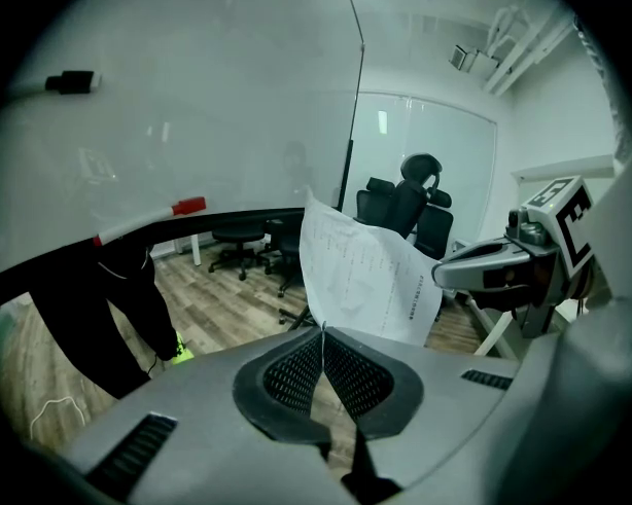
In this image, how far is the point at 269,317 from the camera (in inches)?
49.01

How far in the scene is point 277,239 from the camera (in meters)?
1.400

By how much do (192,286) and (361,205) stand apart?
2.049 meters

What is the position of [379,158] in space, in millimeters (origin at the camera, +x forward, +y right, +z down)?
(1656, 775, -1161)

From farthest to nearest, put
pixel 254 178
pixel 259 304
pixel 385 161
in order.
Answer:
pixel 385 161 → pixel 259 304 → pixel 254 178

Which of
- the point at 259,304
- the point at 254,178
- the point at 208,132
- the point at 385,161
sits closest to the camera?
the point at 208,132

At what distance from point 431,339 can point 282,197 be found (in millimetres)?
1647

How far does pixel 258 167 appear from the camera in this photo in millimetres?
189

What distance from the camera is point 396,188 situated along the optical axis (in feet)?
1.974

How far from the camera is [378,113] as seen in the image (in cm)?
146.0

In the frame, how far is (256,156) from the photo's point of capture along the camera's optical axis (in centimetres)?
17.9

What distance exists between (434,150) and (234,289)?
9.111ft

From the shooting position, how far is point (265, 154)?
0.190 m

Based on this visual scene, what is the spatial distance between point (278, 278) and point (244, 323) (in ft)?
2.365

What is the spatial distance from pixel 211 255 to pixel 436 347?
2.869m

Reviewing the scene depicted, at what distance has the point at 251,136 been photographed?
0.518 ft

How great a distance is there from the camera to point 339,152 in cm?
49.0

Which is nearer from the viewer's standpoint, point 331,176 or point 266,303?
point 331,176

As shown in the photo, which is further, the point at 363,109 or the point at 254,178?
the point at 363,109

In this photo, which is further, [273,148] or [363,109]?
[363,109]

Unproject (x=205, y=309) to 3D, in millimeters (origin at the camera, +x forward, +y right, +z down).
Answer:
(1186, -993, 508)

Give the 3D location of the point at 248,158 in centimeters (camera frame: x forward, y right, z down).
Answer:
(16.9, -8.5, -11.7)

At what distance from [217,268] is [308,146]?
1.956 meters
